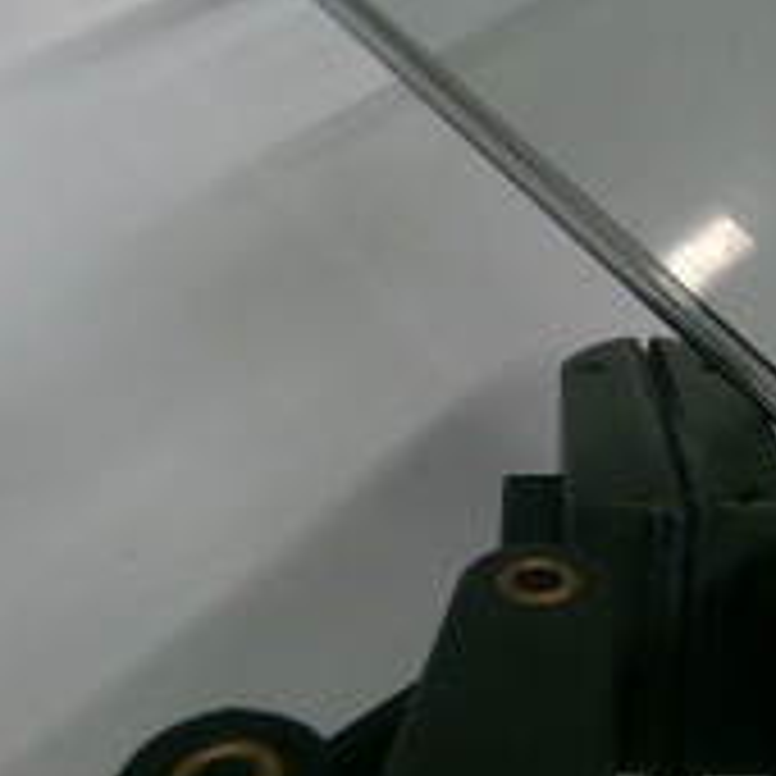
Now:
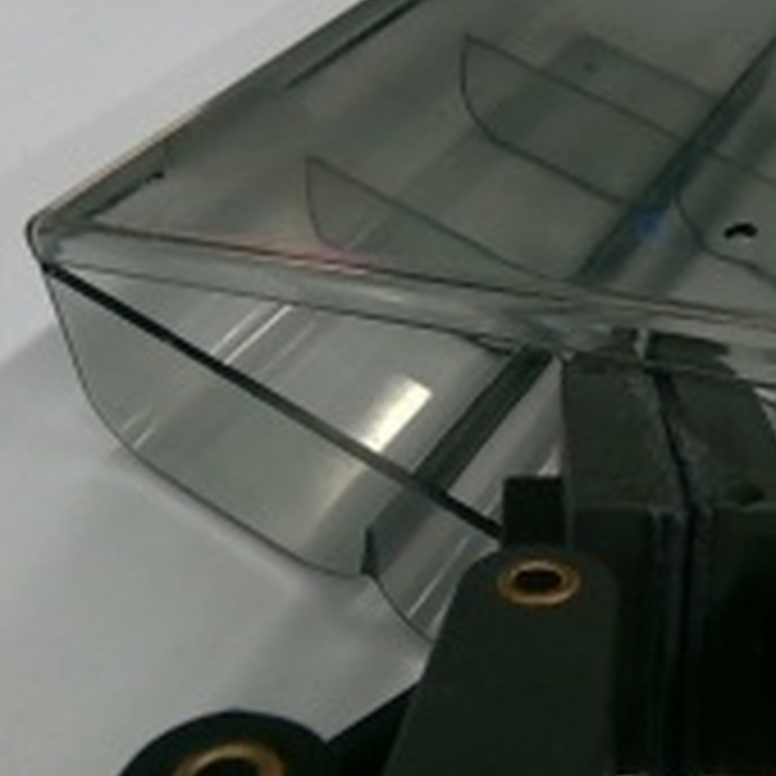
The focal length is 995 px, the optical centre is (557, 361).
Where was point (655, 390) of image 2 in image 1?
on the gripper
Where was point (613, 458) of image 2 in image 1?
on the gripper
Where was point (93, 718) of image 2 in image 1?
out of view
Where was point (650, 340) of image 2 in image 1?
moved
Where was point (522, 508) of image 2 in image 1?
on the gripper
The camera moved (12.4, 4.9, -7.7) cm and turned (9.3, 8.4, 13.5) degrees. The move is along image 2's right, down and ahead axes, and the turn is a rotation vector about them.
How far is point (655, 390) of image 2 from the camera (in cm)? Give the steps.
Match in image 1: it moves with the camera, so can't triangulate
Estimated depth ≈ 10.6 cm
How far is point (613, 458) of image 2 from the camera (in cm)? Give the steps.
Match in image 1: it moves with the camera, so can't triangulate
Estimated depth ≈ 8.8 cm
